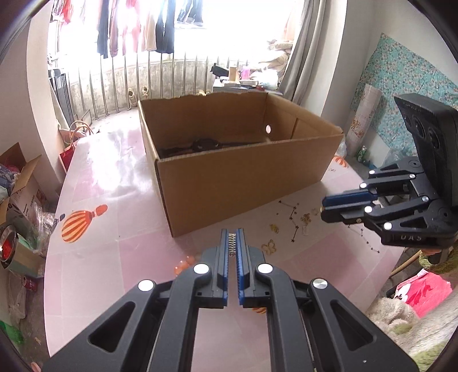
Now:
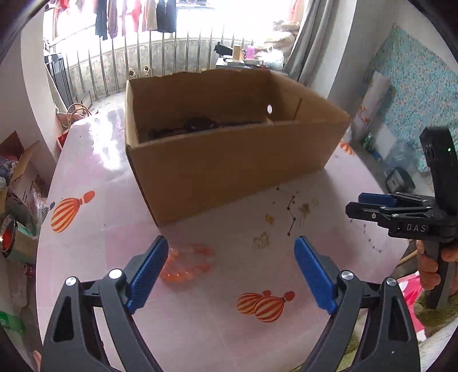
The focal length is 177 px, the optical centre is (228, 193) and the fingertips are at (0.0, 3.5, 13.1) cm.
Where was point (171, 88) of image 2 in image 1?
[179, 109]
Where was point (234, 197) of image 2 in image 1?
[241, 210]
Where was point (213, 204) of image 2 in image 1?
[223, 216]
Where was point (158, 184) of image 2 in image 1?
[178, 197]
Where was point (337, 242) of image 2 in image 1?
[337, 246]
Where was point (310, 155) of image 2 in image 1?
[307, 169]
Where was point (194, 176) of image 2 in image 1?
[208, 190]
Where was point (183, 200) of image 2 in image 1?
[198, 212]
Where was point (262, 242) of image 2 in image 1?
[270, 248]
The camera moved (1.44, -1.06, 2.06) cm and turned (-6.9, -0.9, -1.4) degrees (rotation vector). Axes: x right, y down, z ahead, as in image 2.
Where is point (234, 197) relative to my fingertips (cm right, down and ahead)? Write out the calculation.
In image 1: (241, 210)
Lens distortion: small
Without the rotation = (241, 210) rotated by (6.9, 0.9, 1.4) degrees = (244, 189)
Disparity in x = 244 - 234 = 10 px
Pixels from centre = 244 - 228 = 16 px
Depth = (focal length * move right - pixels from centre * move ahead) / disparity = (177 * 1.44 - 16 * 2.06) / 10 = (254.88 - 32.96) / 10 = 221.92 / 10 = 22.2 cm
Right of the camera = (x - centre x) * depth / focal length = (234 - 228) * 22.2 / 177 = 0.8 cm
Down from the camera = (y - centre y) * depth / focal length = (197 - 193) * 22.2 / 177 = 0.5 cm
Offset = (right, down, depth) - fingertips = (0.8, 0.5, 22.2) - (0.0, 3.5, 13.1) = (0.8, -3.0, 9.1) cm
Would the fingertips close on that exact spot? no
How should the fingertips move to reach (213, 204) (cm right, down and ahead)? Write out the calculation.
In image 1: (223, 216)
Lens distortion: small
Without the rotation = (223, 216) rotated by (6.9, 0.9, 1.4) degrees = (226, 194)
Disparity in x = 226 - 213 = 13 px
Pixels from centre = 226 - 228 = -2 px
Depth = (focal length * move right - pixels from centre * move ahead) / disparity = (177 * 1.44 - (-2) * 2.06) / 13 = (254.88 - (-4.12)) / 13 = 259 / 13 = 19.9 cm
Right of the camera = (x - centre x) * depth / focal length = (213 - 228) * 19.9 / 177 = -1.7 cm
Down from the camera = (y - centre y) * depth / focal length = (204 - 193) * 19.9 / 177 = 1.2 cm
Offset = (right, down, depth) - fingertips = (-1.7, 1.2, 19.9) - (0.0, 3.5, 13.1) = (-1.7, -2.3, 6.8) cm
Would the fingertips close on that exact spot? no
